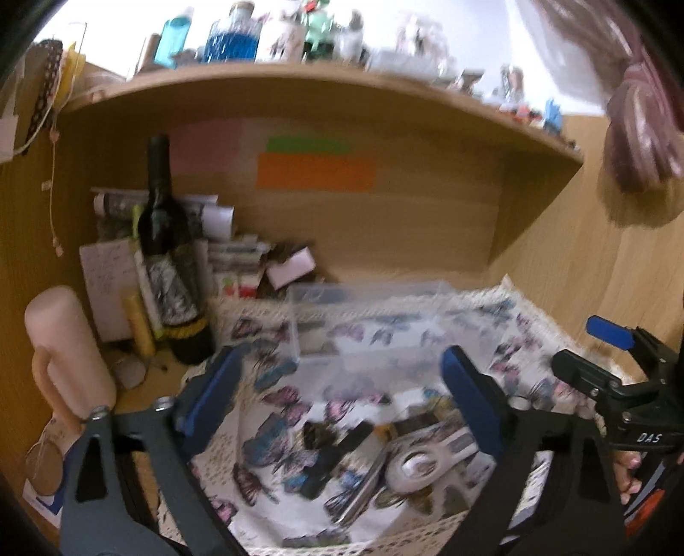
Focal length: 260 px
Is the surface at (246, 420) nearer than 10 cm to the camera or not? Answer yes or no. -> no
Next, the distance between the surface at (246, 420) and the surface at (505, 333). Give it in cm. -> around 44.5 cm
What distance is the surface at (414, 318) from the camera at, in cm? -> around 45.7 cm
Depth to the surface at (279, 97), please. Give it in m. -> around 0.255 m
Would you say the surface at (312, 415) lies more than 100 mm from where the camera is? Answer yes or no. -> yes
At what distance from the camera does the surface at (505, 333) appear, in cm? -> around 41.3 cm
